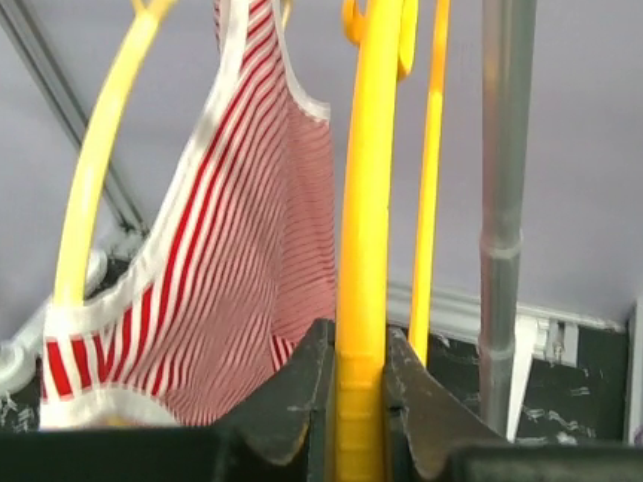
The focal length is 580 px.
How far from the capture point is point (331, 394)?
0.104m

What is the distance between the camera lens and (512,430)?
585 mm

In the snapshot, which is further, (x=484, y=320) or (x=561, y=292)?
(x=561, y=292)

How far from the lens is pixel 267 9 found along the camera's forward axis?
1.252ft

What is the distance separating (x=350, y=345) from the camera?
11.6 centimetres

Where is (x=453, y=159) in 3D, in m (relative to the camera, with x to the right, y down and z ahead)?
(0.141, -0.087, 0.615)

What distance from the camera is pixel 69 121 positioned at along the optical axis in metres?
0.783

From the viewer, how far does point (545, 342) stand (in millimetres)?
666

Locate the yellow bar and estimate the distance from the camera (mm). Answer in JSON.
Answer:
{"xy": [371, 127], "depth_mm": 133}

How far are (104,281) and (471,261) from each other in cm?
49.9

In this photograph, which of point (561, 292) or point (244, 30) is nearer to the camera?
point (244, 30)

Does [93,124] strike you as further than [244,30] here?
No

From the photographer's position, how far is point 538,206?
2.039ft

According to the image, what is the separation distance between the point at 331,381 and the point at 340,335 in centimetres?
1.3

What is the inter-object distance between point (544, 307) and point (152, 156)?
1.812 feet

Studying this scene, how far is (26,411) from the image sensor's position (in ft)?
2.307

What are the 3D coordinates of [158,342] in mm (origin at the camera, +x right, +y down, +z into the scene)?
(-75, 48, 276)

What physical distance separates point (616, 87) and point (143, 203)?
67.1 cm
